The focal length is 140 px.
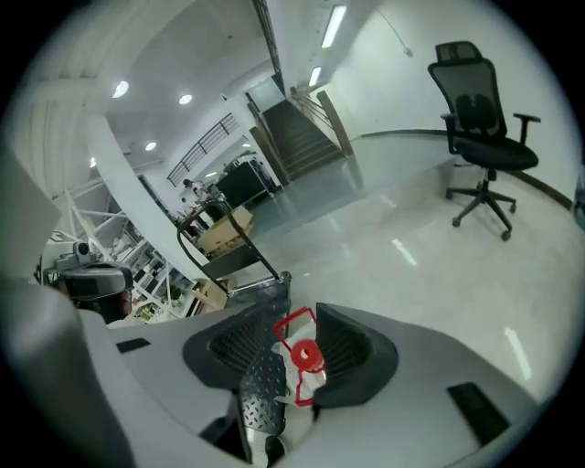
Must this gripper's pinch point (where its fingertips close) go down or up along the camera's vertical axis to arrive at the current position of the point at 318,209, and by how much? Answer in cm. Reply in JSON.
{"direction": "up", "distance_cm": 29.4}

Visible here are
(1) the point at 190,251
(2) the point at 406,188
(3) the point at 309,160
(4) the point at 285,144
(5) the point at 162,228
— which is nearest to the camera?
(2) the point at 406,188

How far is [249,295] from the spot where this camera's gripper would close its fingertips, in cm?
97.8

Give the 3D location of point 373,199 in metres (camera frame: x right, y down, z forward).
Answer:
(0.634, -0.284, 0.940)

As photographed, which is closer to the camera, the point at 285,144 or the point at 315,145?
the point at 315,145

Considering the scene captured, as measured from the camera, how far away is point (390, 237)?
882 mm

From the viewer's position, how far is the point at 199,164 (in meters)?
5.864

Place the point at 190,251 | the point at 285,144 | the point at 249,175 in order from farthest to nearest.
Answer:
1. the point at 285,144
2. the point at 249,175
3. the point at 190,251

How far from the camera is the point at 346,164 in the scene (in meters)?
1.905

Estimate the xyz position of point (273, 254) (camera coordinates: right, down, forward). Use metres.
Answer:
(-0.155, 0.167, 1.308)

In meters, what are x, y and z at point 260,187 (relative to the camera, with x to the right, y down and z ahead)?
(-0.532, -0.879, 2.357)

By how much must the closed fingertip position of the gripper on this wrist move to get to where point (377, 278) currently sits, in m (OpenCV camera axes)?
(0.537, 0.198, 0.637)

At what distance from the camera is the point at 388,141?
188.7 centimetres

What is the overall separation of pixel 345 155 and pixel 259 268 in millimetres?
2474

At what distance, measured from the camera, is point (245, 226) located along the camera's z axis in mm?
1516

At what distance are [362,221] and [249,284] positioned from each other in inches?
40.83

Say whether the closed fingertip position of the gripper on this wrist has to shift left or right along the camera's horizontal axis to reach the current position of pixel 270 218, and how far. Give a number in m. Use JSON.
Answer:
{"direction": "left", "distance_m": 0.236}

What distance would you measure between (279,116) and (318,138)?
8.622 feet

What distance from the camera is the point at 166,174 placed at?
583.0 centimetres

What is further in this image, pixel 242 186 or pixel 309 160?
pixel 309 160

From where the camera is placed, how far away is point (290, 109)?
3895 millimetres

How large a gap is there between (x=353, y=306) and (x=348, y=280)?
18.6cm

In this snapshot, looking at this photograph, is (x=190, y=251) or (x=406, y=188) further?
(x=190, y=251)

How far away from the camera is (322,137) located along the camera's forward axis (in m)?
2.714

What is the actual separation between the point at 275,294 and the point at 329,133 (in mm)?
3430

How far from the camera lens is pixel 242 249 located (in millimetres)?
765

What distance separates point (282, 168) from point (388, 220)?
2263 millimetres
